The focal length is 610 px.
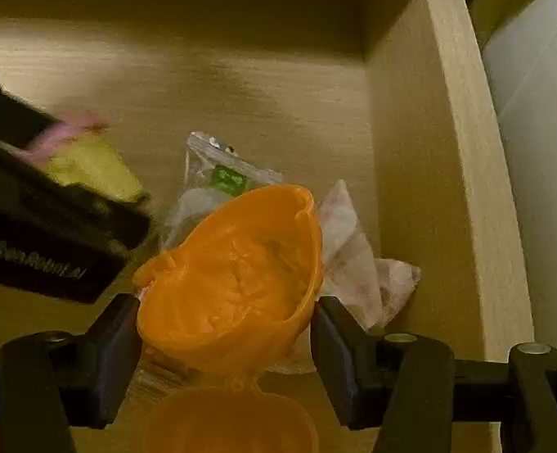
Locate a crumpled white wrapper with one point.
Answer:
(355, 258)

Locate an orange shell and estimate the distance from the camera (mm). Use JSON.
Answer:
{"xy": [233, 276], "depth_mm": 124}

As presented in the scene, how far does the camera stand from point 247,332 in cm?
11.8

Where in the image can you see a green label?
(224, 176)

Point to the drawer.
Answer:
[452, 145]

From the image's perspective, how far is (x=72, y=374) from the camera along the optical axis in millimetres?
92

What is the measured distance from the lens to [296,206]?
128 millimetres

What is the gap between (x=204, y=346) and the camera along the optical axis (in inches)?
4.61

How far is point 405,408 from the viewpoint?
78 mm

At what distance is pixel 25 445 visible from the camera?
64 mm
